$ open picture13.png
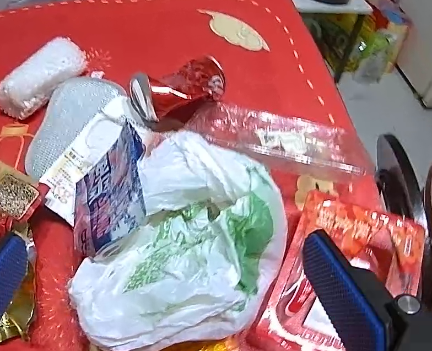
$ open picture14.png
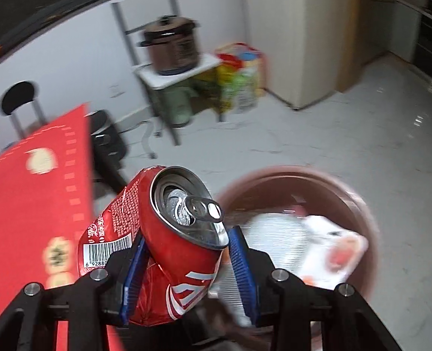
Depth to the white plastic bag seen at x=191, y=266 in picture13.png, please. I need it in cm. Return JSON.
{"estimate_cm": 21.0}
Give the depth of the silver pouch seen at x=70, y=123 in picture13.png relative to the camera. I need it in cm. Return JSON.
{"estimate_cm": 34.9}
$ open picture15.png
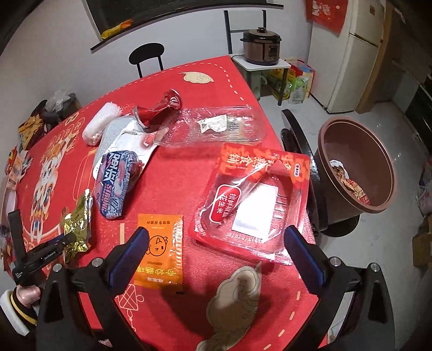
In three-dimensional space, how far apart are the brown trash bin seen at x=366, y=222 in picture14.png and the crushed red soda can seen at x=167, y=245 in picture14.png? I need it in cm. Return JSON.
{"estimate_cm": 29.5}
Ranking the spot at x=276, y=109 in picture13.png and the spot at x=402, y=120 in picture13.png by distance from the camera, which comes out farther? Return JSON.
{"estimate": "spot at x=402, y=120 in picture13.png"}
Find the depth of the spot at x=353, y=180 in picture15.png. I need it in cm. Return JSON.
{"estimate_cm": 39.9}
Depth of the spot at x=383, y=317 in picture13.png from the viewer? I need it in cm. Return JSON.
{"estimate_cm": 7.6}
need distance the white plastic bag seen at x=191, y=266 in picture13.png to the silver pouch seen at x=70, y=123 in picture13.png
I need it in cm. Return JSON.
{"estimate_cm": 23.3}
